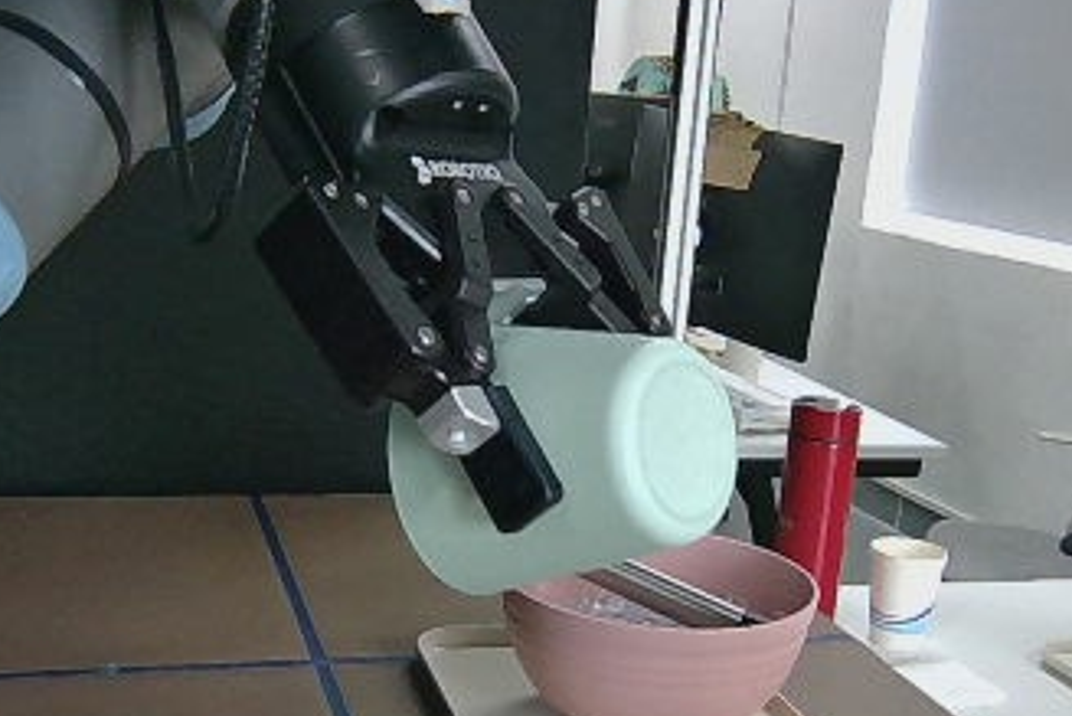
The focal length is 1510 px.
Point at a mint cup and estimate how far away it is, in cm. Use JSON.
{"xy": [629, 413], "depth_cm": 46.1}
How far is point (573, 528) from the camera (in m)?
0.475
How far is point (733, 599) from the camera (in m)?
0.973
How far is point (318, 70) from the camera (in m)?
0.470
